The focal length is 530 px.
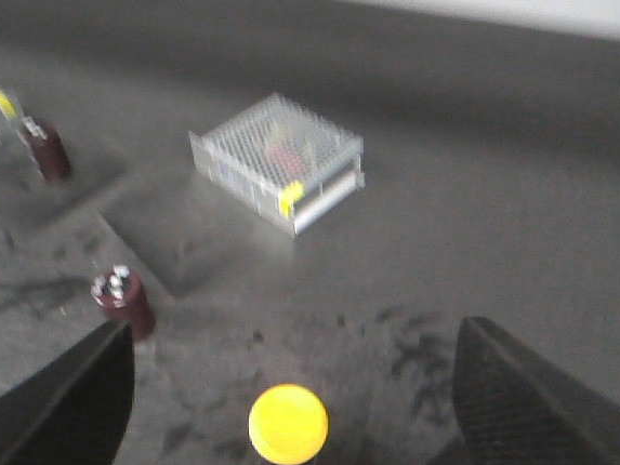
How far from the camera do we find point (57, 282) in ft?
1.342

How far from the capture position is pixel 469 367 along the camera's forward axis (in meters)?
0.112

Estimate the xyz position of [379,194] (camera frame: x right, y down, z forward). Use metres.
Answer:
(0.062, -0.035, 0.486)

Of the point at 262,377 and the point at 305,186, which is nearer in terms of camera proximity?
the point at 262,377

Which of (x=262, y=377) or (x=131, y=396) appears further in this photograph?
(x=262, y=377)

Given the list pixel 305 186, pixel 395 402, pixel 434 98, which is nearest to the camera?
pixel 395 402

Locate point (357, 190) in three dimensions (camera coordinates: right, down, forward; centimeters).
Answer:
(4.3, -3.8, 48.7)

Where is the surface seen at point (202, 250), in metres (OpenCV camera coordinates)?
(-0.088, 0.015, 0.436)

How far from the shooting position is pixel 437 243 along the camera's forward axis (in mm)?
447

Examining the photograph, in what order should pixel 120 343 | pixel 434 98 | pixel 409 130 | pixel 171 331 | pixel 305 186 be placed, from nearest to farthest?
pixel 120 343
pixel 171 331
pixel 305 186
pixel 409 130
pixel 434 98

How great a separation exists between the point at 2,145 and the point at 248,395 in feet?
1.189

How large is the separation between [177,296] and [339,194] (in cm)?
16.7

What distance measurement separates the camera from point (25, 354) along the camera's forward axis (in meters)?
0.369

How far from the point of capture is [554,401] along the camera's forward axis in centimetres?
8.5

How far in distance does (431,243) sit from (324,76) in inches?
10.48

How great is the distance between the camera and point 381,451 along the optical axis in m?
0.333

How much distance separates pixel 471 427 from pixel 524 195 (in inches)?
16.40

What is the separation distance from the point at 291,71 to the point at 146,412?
41.6cm

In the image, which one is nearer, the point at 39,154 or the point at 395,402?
the point at 395,402

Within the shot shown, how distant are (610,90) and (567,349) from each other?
0.363 metres

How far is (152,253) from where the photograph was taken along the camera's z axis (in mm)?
431

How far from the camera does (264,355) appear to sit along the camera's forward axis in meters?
0.374

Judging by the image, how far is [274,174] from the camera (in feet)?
1.464
